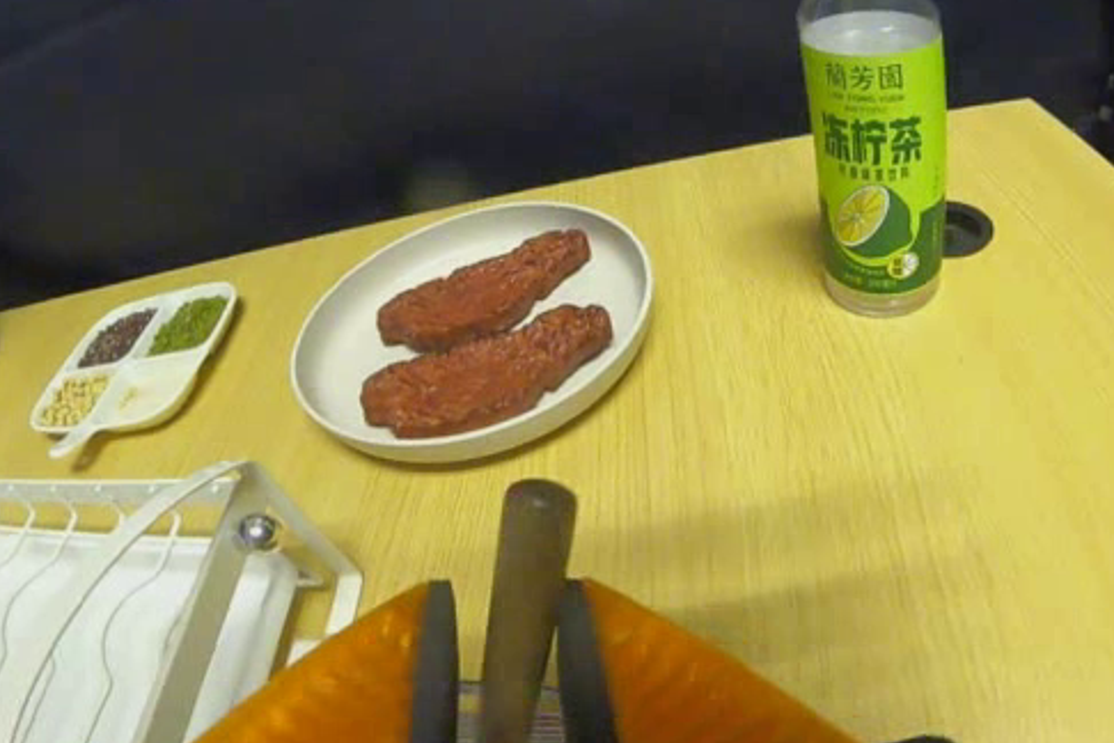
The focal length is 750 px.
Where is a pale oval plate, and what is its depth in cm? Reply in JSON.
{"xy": [338, 354], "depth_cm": 43.4}
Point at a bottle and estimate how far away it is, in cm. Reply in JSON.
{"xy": [867, 14], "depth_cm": 25.6}
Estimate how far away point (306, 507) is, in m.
0.348
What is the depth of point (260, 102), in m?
0.597
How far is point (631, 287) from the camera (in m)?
0.384
